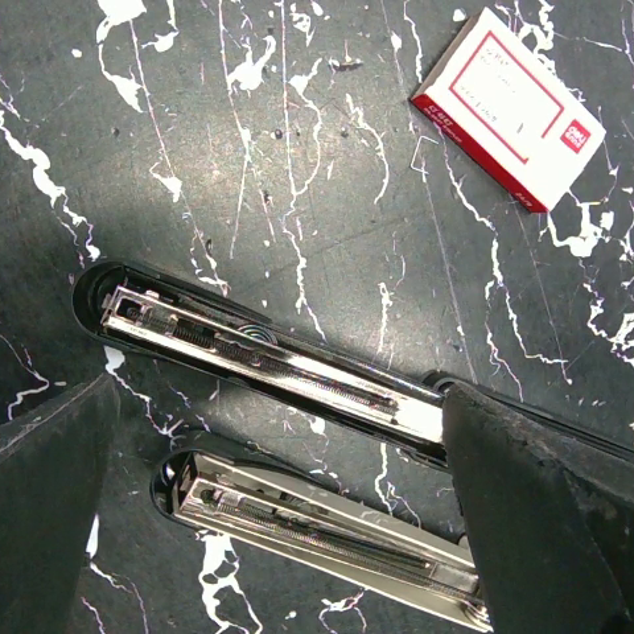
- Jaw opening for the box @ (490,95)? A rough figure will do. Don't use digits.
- four centimetres
